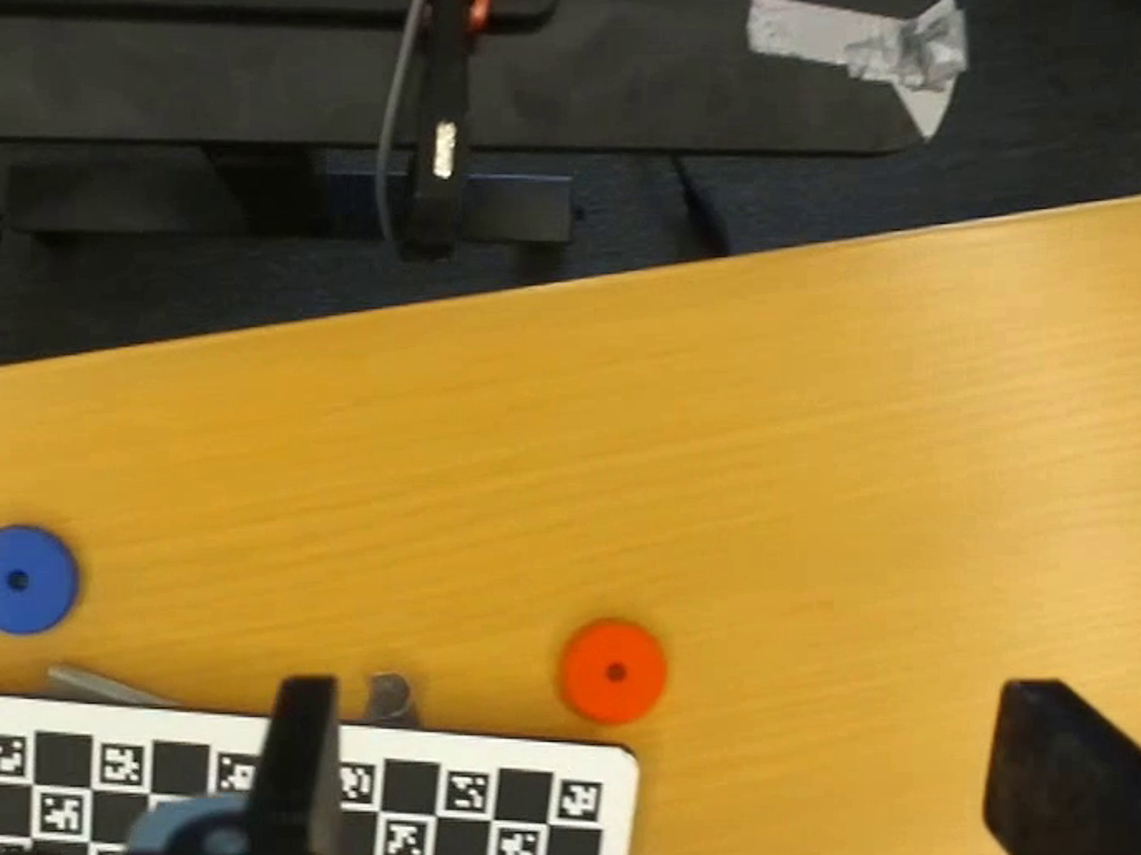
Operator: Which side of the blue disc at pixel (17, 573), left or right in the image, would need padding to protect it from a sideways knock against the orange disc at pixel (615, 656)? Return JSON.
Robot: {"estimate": "right"}
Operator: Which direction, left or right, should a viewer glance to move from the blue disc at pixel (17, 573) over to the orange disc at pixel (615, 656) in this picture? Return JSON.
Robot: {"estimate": "right"}
